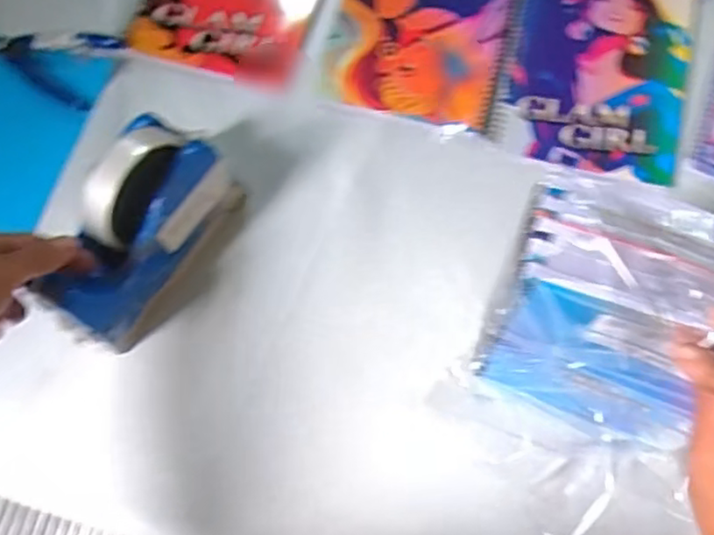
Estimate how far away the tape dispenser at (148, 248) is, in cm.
45.3
